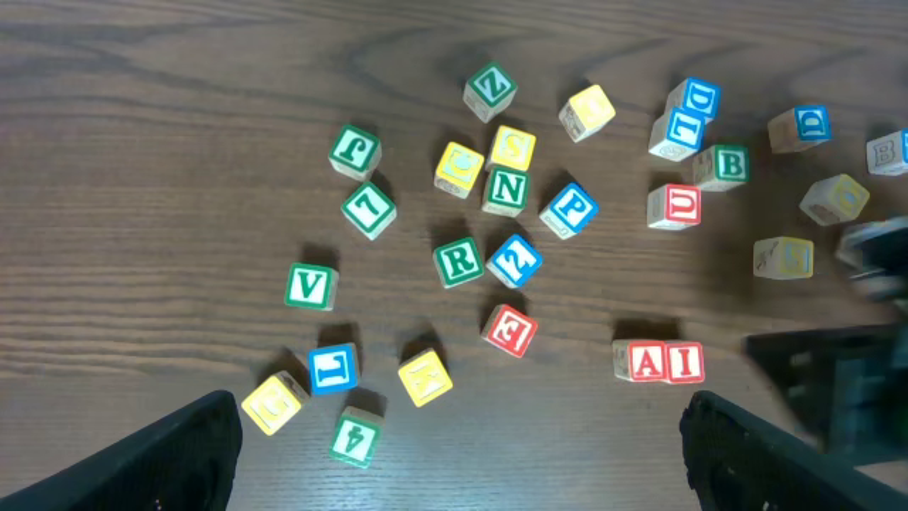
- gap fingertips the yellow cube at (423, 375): 242 millimetres.
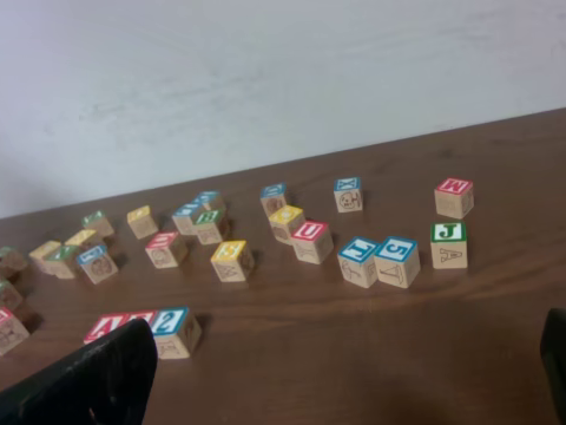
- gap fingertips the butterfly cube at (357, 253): 248 millimetres.
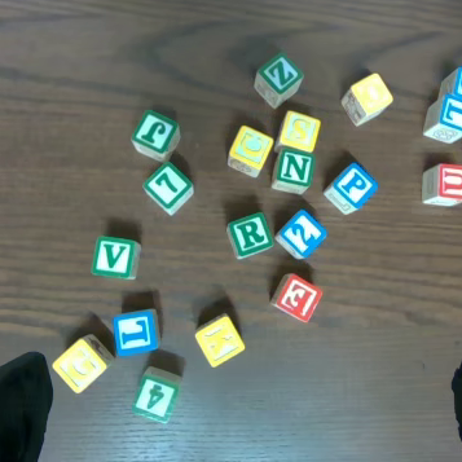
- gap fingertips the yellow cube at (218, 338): 242 millimetres.
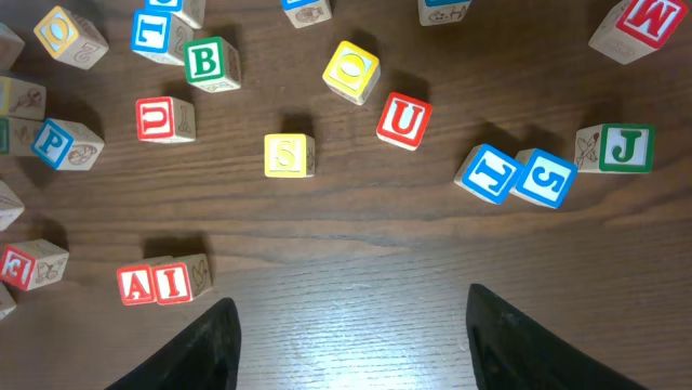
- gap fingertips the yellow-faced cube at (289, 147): 169 millimetres.
